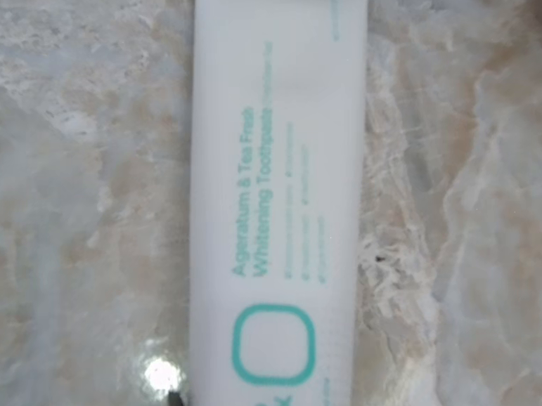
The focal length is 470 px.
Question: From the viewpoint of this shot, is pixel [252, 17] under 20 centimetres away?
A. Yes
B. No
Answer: A.

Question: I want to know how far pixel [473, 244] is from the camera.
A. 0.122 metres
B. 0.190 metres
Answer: A.

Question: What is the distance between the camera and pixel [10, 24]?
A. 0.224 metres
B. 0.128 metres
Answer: B.

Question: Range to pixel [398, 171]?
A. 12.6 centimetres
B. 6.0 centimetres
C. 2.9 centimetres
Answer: A.

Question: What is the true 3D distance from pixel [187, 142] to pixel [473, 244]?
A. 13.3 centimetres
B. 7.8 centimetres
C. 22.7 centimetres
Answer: B.

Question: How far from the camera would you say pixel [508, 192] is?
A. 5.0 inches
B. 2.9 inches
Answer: A.

